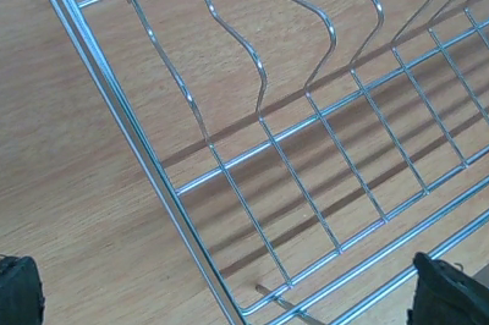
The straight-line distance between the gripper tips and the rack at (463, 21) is 0.296 meters.
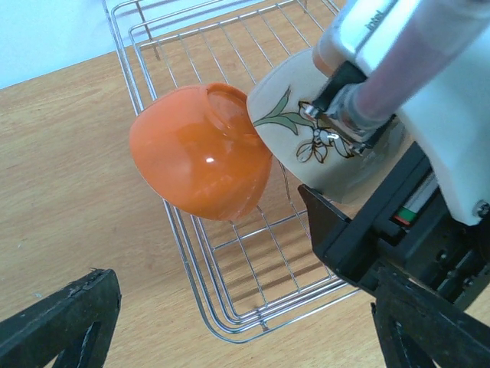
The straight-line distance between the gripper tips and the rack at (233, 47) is 0.398 meters.
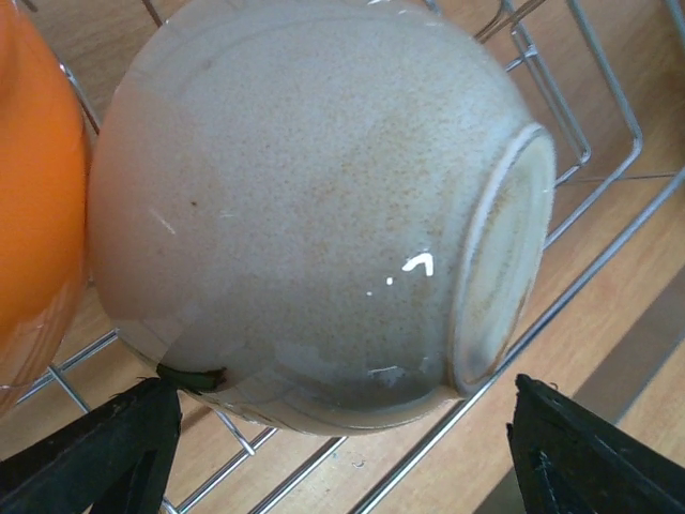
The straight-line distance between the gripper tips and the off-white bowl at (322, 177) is 0.054 meters.
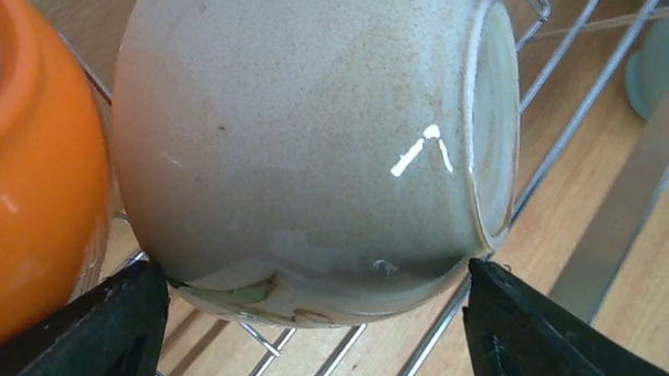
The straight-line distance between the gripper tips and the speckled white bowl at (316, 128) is 0.037 meters.
